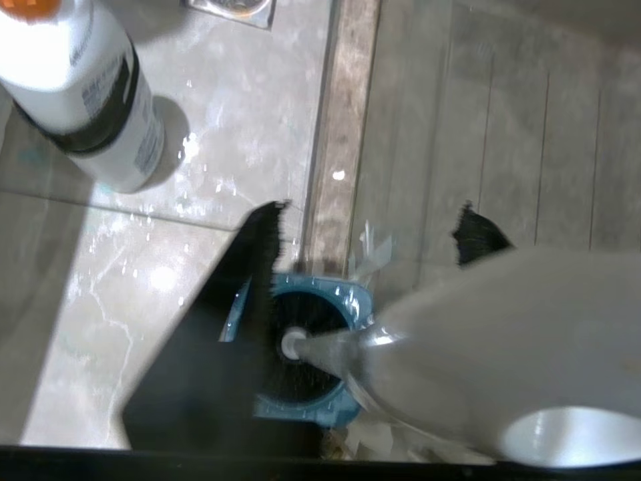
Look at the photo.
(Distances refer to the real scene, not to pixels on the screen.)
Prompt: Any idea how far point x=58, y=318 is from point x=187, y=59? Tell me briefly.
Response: distance from point x=58, y=318 to point x=187, y=59 is roughly 29.0cm

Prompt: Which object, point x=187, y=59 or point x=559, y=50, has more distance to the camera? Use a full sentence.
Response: Checking point x=187, y=59 against point x=559, y=50, the farther from the camera turns out to be point x=559, y=50.

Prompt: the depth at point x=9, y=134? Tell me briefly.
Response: The camera is separated from point x=9, y=134 by 41.3cm.

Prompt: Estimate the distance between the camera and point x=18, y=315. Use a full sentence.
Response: Seen from the camera, point x=18, y=315 lies at a depth of 39.9cm.

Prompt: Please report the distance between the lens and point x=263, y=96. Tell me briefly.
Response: Along the camera's viewing axis, point x=263, y=96 is 47.5cm out.

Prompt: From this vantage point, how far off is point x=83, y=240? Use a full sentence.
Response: Seen from the camera, point x=83, y=240 lies at a depth of 41.8cm.

